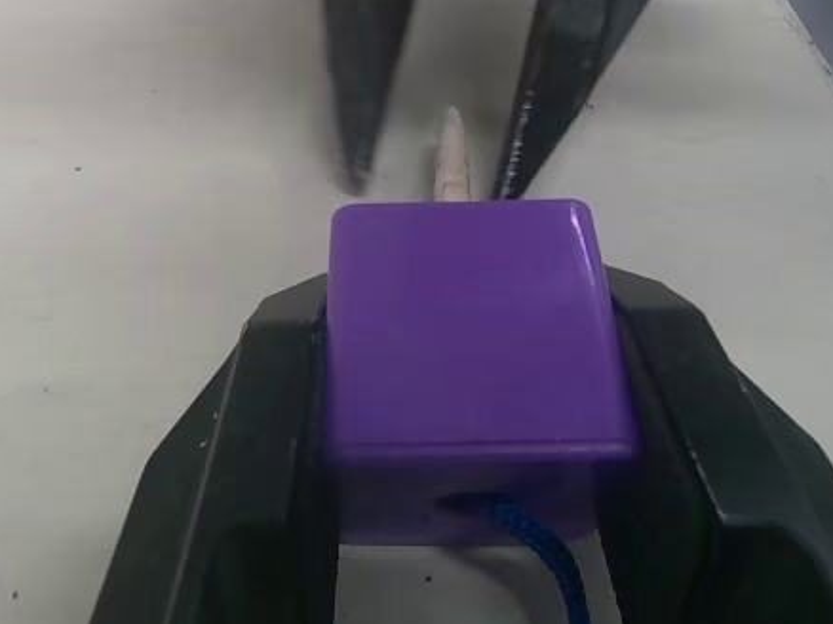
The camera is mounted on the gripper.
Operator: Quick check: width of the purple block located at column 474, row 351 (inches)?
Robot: 1.1 inches
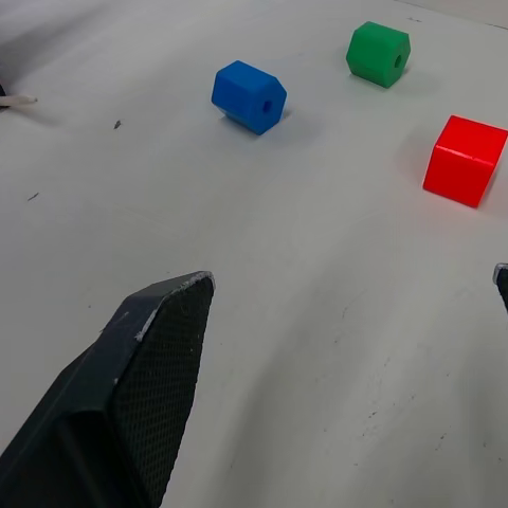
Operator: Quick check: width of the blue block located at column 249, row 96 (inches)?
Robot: 1.6 inches
